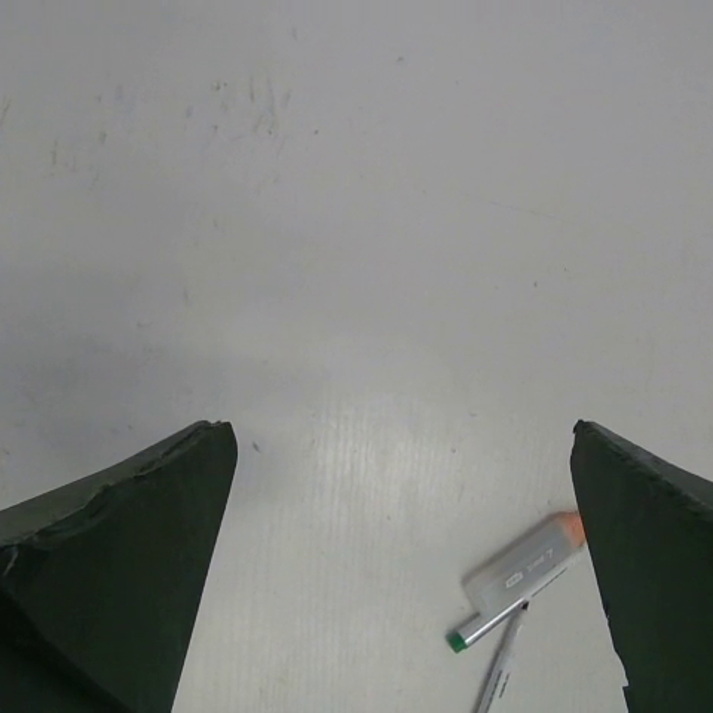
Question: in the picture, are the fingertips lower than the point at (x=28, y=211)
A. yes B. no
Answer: A

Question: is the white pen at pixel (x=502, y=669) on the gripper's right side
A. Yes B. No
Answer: A

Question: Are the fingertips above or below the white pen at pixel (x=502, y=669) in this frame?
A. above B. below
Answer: A

